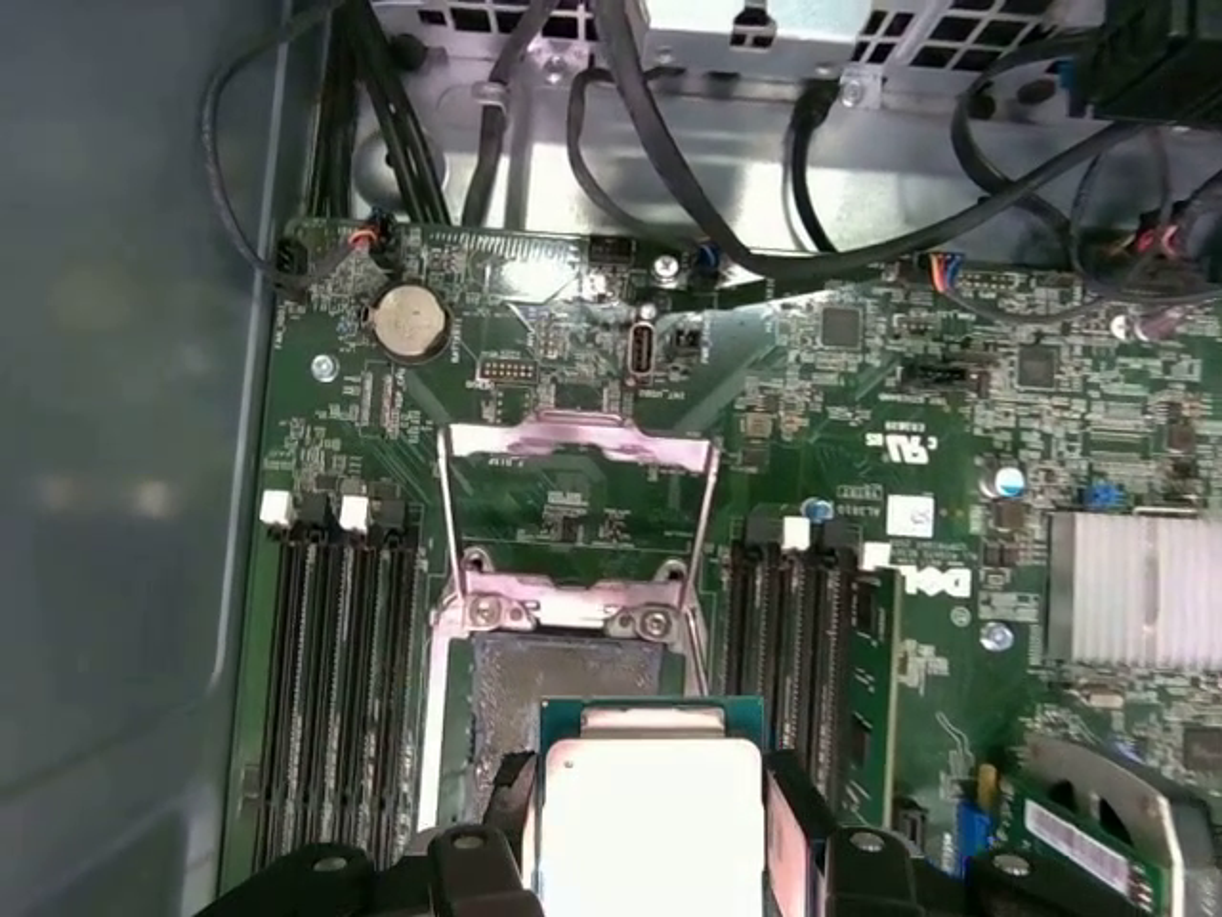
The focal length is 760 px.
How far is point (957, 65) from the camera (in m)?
0.228
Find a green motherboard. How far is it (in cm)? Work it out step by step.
Location: (854, 411)
Edges: (252, 557), (1049, 557)
Apparent size = 1049 - 252 = 797 px
True size ≈ 22.5 cm
Distance = focal length * true size / apparent size = 760 * 22.5 / 797 = 21.5 cm
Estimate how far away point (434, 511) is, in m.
0.213
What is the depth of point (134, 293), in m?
0.153
